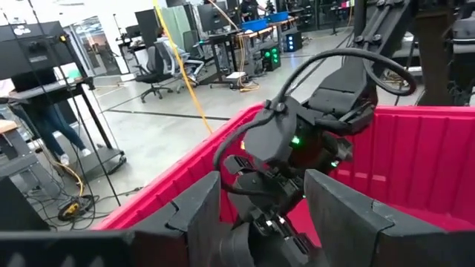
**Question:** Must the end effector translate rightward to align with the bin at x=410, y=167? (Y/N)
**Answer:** Y

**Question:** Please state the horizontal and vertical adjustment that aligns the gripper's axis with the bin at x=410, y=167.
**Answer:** right by 11.5 inches, down by 5.6 inches

